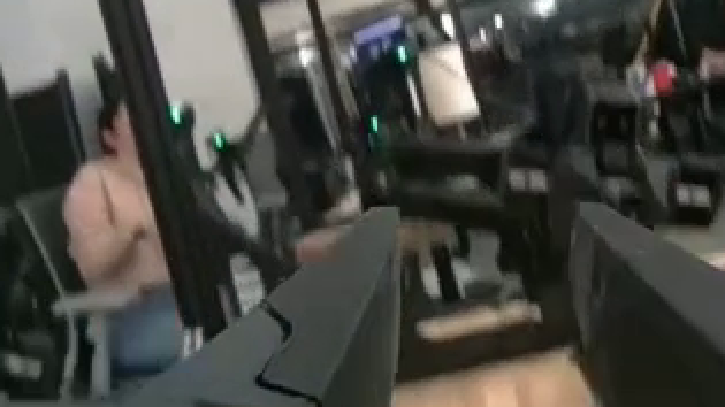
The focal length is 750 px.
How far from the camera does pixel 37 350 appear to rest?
75.3cm

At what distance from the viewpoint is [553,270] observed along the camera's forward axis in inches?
29.93

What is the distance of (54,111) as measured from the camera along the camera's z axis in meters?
3.677

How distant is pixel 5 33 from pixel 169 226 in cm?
332.1

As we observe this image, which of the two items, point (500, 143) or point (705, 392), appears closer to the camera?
point (705, 392)

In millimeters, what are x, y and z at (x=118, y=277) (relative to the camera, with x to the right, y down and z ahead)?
(-739, 217, 2409)

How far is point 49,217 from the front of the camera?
2.463 metres

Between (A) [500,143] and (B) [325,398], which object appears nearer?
(B) [325,398]

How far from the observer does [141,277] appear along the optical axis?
2.408 meters

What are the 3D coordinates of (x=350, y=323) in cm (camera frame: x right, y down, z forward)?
(-0.1, 1.1, 7.3)

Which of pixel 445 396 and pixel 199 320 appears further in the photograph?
pixel 199 320

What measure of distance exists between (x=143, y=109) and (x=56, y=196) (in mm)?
1888

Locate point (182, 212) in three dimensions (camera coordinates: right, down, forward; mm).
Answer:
(-186, 7, 814)

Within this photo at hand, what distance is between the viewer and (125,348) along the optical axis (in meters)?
2.314

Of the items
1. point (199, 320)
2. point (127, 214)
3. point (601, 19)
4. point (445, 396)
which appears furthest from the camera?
point (601, 19)

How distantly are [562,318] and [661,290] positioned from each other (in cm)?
71.5

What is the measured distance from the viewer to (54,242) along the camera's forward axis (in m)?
2.421

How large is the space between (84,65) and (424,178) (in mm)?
3225

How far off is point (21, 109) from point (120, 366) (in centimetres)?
188.1

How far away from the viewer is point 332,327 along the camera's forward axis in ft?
0.237

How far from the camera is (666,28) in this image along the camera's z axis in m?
4.330

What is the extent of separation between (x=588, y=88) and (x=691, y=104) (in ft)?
12.819

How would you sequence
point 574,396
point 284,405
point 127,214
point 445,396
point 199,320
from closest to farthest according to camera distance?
point 284,405 → point 574,396 → point 445,396 → point 199,320 → point 127,214
